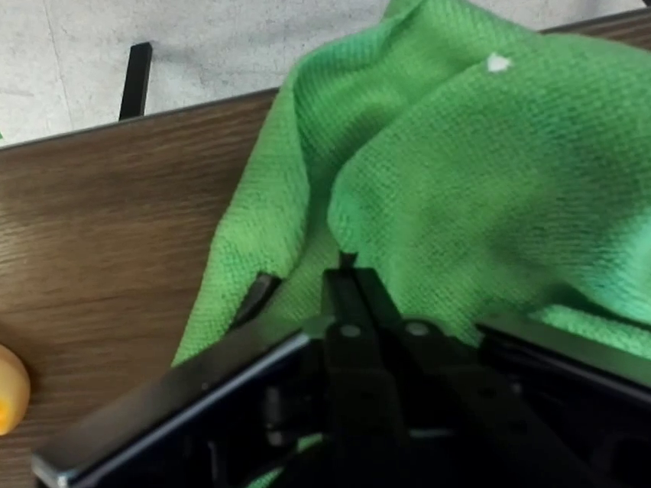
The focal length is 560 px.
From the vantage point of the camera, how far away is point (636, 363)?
11.4 centimetres

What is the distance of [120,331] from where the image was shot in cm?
21.3

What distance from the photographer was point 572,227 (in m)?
0.164

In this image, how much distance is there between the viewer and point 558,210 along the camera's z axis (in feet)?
0.540

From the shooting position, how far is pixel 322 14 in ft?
2.728

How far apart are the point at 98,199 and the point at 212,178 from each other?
4.3cm

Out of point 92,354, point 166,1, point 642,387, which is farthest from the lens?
point 166,1

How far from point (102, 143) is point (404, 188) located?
0.105 meters

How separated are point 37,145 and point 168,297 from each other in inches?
2.86

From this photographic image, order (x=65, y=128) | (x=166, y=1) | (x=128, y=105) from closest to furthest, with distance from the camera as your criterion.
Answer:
(x=128, y=105) < (x=166, y=1) < (x=65, y=128)

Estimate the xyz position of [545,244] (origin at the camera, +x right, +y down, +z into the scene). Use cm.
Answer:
(6.2, 0.0, 16.8)

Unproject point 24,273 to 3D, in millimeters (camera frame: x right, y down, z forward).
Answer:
(-116, 11, 204)

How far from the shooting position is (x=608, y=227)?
15.9 centimetres

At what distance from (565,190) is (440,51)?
0.170 feet

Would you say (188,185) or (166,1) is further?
(166,1)

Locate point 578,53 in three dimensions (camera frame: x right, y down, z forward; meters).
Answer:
(0.064, -0.049, 0.152)

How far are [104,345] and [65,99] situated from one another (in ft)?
2.584

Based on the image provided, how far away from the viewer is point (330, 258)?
0.181m

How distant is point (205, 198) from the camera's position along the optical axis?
196mm

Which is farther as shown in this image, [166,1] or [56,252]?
[166,1]

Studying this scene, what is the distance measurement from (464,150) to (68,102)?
2.842ft

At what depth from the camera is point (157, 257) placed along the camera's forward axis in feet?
0.668

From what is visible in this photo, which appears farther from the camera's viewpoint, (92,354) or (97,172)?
(92,354)
